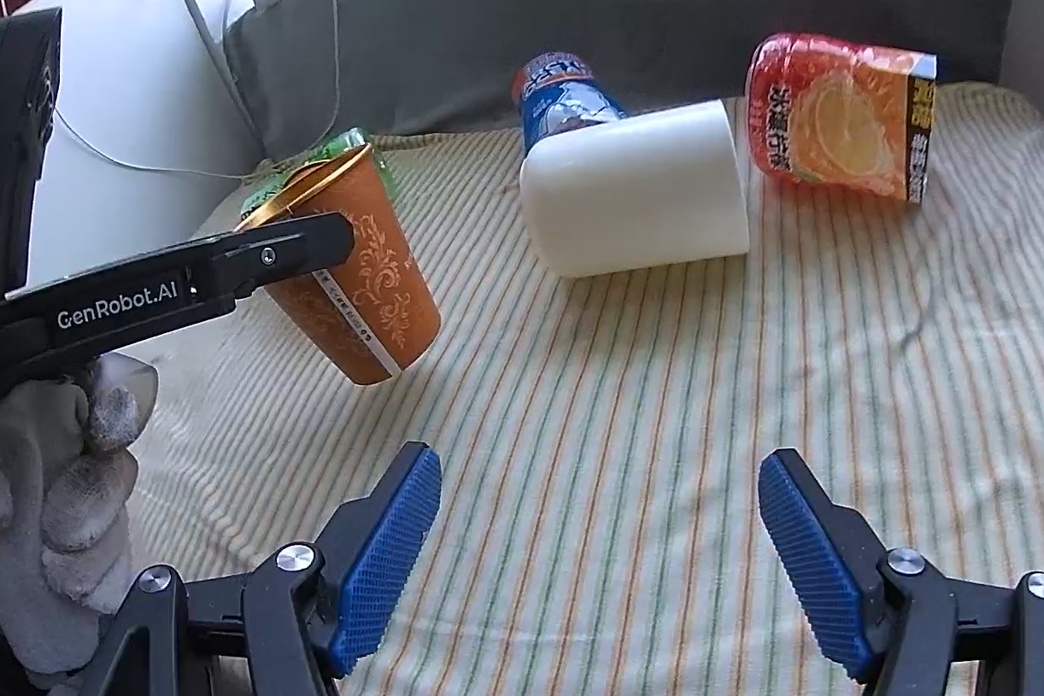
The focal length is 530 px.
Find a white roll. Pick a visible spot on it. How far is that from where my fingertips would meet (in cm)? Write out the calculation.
Where the fingertips would meet: pixel (598, 463), depth ≈ 12.9 cm
White roll: pixel (642, 191), depth ≈ 21.6 cm
Ahead = object depth - fingertip depth = 21.6 - 12.9 = 8.7 cm
Right of the fingertips ≈ 1.9 cm
Down from the fingertips ≈ -9.0 cm
Total distance = √(ahead² + right² + down²) = √(8.7² + 1.9² + (-9.0)²) = 12.7 cm
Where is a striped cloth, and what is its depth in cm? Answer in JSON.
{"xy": [599, 673], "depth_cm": 13.6}
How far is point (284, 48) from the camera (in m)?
0.466
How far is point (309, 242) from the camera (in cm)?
15.6
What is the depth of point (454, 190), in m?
0.372
